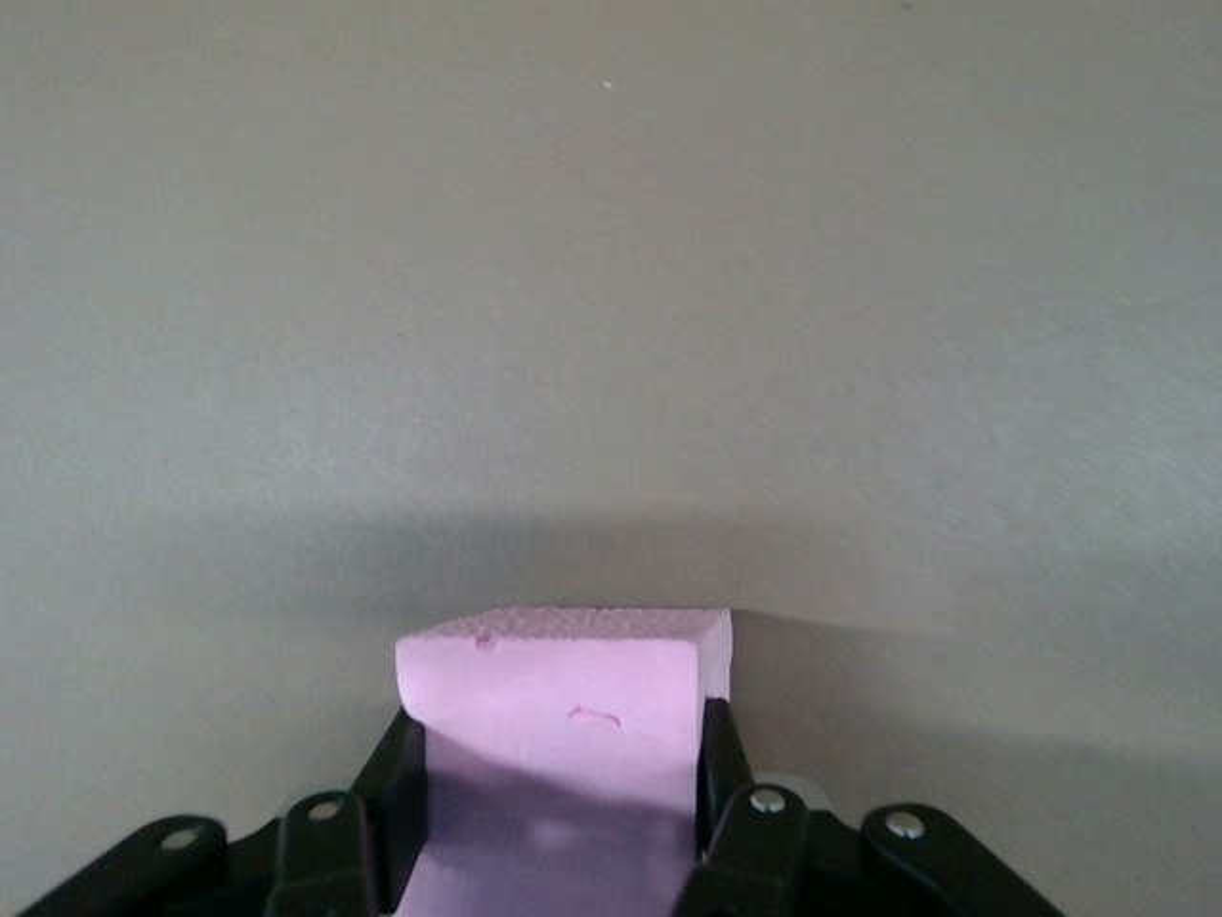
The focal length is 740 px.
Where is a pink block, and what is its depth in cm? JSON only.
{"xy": [558, 715], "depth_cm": 13.7}
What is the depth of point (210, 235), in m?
0.24
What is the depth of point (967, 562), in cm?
17.3
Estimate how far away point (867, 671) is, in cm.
17.7
